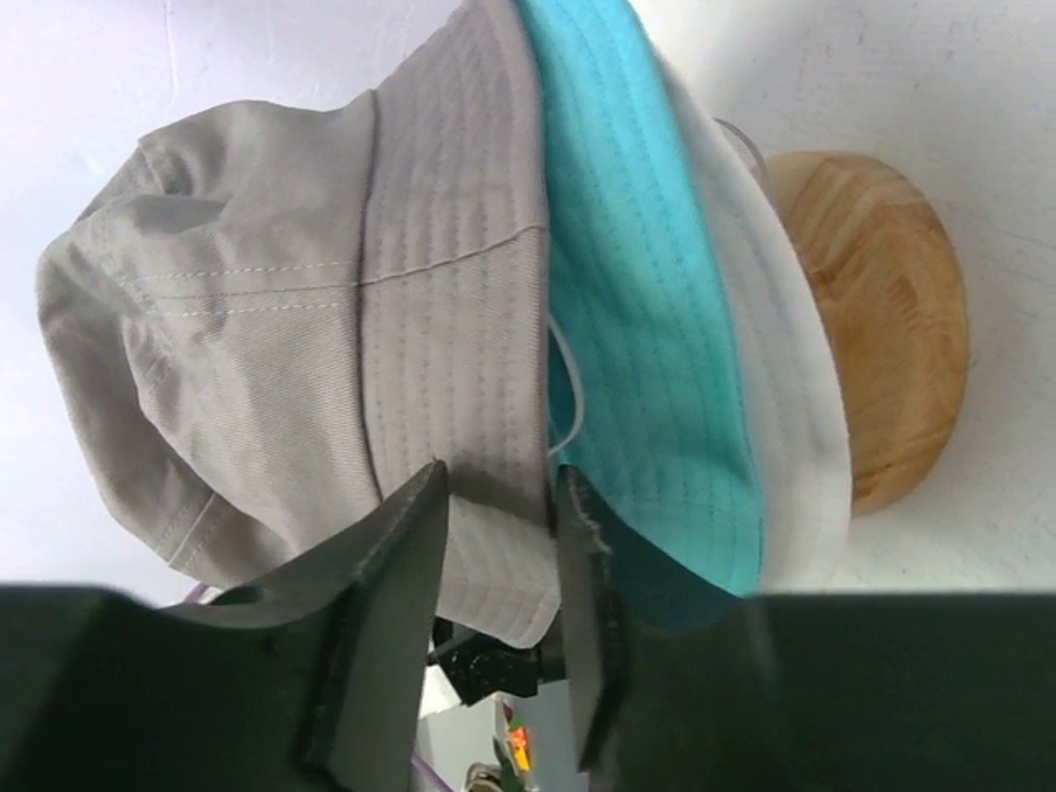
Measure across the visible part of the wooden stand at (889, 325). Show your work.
Physical span ≈ 11.6 cm
Opposite edges: (846, 154), (927, 470)
Span in the image = sqrt((927 - 846)^2 + (470 - 154)^2) = 326 px
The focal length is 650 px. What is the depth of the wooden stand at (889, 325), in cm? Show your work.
Distance from the camera = focal length * physical span / span in the image = 650 * 11.6 / 326 = 23.1 cm
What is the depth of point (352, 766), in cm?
7.2
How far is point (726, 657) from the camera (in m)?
0.031
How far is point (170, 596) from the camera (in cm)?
84.7
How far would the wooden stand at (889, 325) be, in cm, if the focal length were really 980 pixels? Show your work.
Distance from the camera = focal length * physical span / span in the image = 980 * 11.6 / 326 = 34.9 cm
